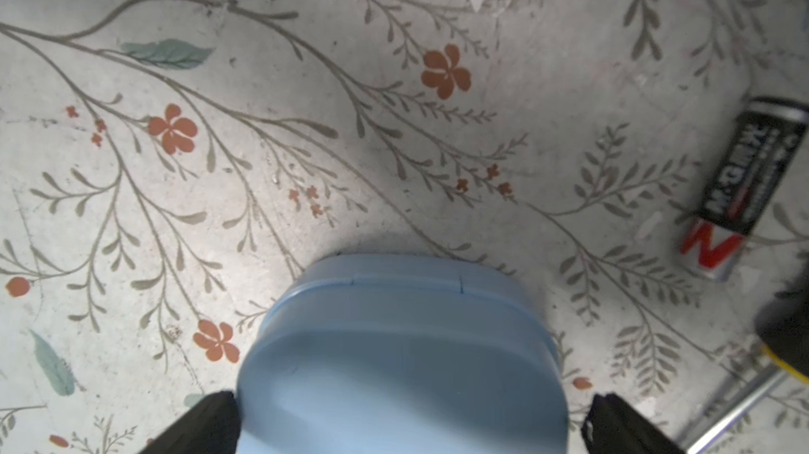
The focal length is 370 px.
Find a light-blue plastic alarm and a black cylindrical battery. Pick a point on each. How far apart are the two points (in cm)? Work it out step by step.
Light-blue plastic alarm: at (401, 383), depth: about 9.1 cm
Black cylindrical battery: at (752, 180), depth: about 9.8 cm
Gap in the image plane: about 10.3 cm
Depth gap = 9.8 - 9.1 = 0.7 cm
Distance = sqrt(gap in the image plane^2 + depth gap^2) = sqrt(10.3^2 + 0.7^2) = 10.3 cm
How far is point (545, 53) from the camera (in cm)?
10.5
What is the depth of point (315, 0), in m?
0.106
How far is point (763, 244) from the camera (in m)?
0.115
